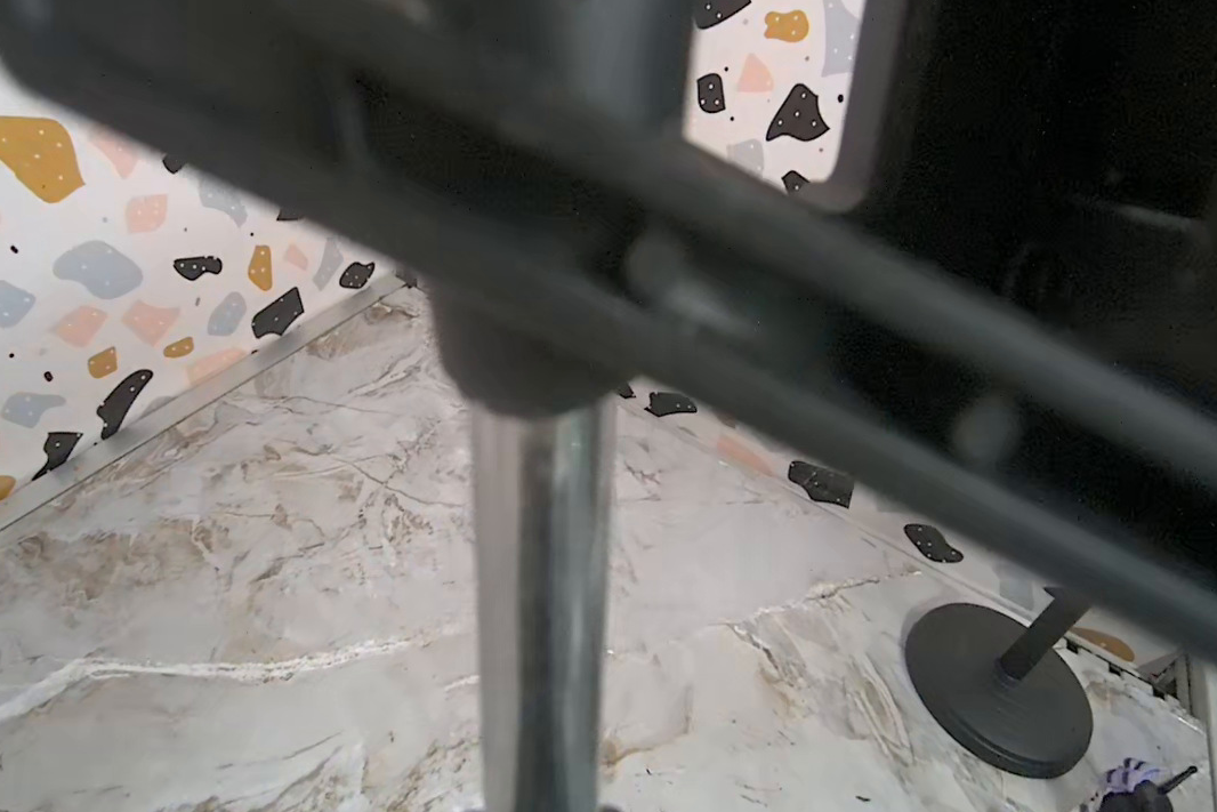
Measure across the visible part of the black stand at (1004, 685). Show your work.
Real size ≈ 11.2 cm
Endpoints: (914, 688), (1078, 683)
Size in the image = √((1078 - 914)² + (688 - 683)²) = 164 px
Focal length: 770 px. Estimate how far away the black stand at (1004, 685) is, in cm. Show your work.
Depth = focal length · real size / size in the image = 770 · 11.2 / 164 = 52.6 cm
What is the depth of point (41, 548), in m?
0.472
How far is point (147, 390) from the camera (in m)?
0.589
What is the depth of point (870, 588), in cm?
56.4
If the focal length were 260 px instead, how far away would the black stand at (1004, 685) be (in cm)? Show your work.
Depth = focal length · real size / size in the image = 260 · 11.2 / 164 = 17.8 cm
